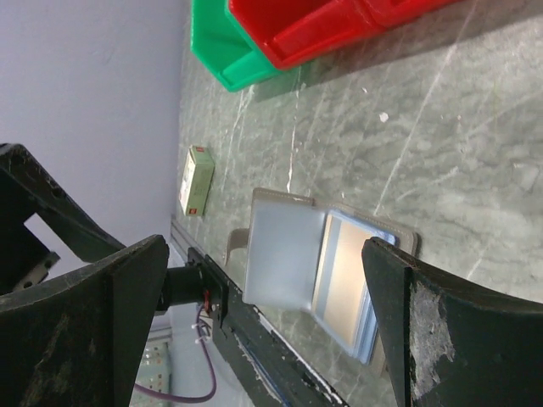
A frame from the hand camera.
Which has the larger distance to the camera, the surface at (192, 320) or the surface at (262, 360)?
The surface at (192, 320), I'd say.

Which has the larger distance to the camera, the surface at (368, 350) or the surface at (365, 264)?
The surface at (368, 350), I'd say.

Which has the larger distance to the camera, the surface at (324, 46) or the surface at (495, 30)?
The surface at (324, 46), I'd say.

